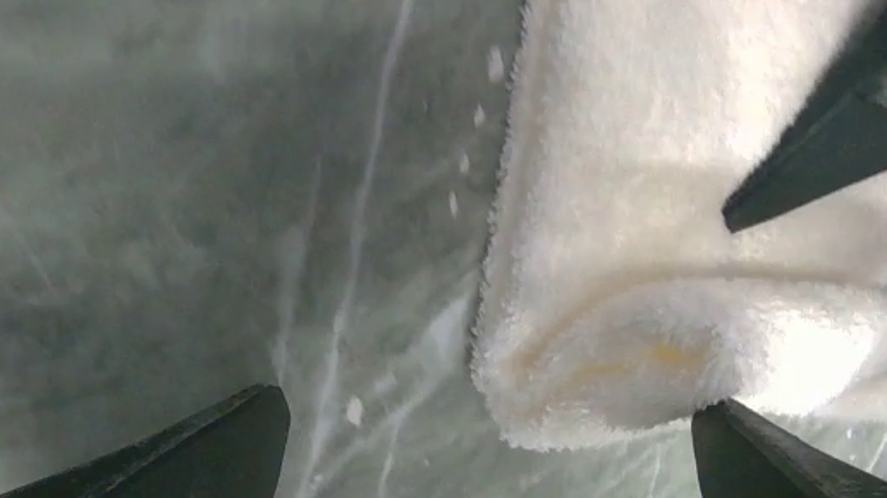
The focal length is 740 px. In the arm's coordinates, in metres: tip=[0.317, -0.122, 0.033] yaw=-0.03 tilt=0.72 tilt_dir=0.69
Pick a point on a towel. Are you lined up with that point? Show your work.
Towel: pixel (654, 316)
Where the gripper would land if it went straight down: (420, 342)
Offset right in the picture ≈ 0.040 m
Offset up in the picture ≈ 0.010 m
Picture right, in the arm's axes = (cos(yaw), sin(yaw)) = (cos(-0.03), sin(-0.03)) = (1.000, -0.030)
Picture up, in the arm's axes = (-sin(yaw), cos(yaw)) = (0.030, 1.000)
Move = offset right * picture right + offset up * picture up = 0.040 * (1.000, -0.030) + 0.010 * (0.030, 1.000) = (0.040, 0.009) m
Goal = tip + move = (0.317, -0.122) + (0.040, 0.009) = (0.357, -0.113) m
Distance to move = sqrt(0.040^2 + 0.009^2) = 0.041 m
Lined up (within 0.02 m)? 0.041 >= 0.02, so no
